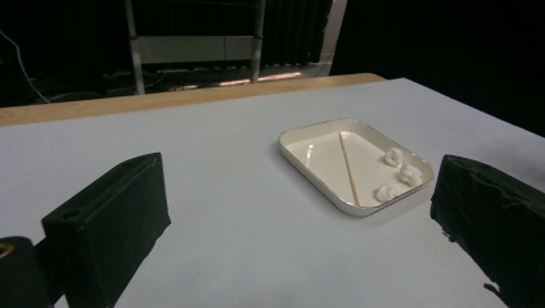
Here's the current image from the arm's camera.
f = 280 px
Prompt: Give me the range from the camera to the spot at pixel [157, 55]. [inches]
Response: I'd say 63.2 in.

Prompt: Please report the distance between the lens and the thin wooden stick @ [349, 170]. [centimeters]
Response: The depth is 33.2 cm.

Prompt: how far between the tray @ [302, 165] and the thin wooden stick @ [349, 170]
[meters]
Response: The distance is about 0.067 m.

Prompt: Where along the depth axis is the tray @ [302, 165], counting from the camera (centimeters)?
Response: The depth is 30.1 cm.

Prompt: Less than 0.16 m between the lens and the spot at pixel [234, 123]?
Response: no

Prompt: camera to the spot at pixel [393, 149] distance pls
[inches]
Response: The spot at pixel [393, 149] sits about 13.8 in away.

